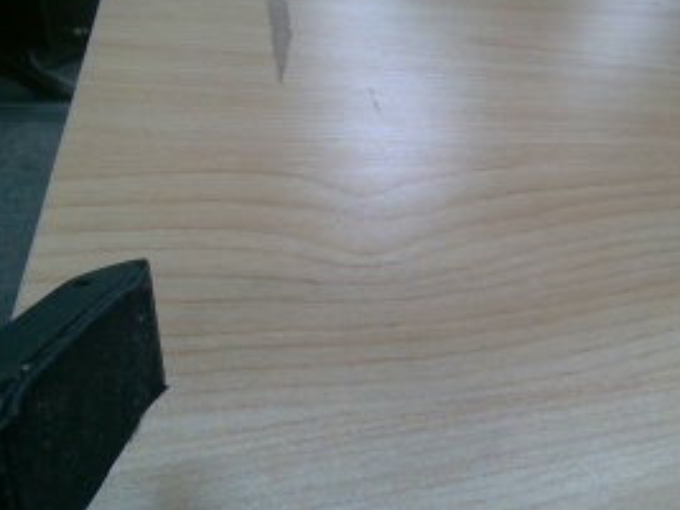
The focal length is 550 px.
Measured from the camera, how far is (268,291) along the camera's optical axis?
175mm

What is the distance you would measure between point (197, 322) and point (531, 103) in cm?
18.6

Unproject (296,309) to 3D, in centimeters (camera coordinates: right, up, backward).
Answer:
(-1.3, -1.7, -17.0)

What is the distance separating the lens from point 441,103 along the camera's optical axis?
0.827ft

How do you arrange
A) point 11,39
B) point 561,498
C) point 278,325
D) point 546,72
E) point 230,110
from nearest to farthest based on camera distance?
point 561,498
point 278,325
point 230,110
point 546,72
point 11,39

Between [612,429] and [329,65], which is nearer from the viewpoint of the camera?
[612,429]

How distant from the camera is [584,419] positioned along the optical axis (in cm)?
15.2

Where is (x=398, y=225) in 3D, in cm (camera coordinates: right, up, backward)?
(2.1, 1.0, -19.8)

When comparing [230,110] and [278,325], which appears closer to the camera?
[278,325]

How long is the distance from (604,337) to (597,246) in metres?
0.042

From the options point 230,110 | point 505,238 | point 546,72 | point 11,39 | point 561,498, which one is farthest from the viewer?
point 11,39

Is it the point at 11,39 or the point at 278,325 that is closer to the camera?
the point at 278,325

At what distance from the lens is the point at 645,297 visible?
183 millimetres

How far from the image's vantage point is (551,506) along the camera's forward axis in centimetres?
13.5

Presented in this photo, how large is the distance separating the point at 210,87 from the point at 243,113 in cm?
2.3

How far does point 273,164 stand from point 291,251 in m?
0.044

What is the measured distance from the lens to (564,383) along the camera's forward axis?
0.521ft

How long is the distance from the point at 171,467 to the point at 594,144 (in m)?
0.212

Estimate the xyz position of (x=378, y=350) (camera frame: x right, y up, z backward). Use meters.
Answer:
(0.012, -0.028, -0.162)

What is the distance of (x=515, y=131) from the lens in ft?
0.796

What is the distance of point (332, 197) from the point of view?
0.205 m

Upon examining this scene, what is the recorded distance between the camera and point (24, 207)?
1.131 m

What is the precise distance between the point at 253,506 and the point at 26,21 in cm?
147.9
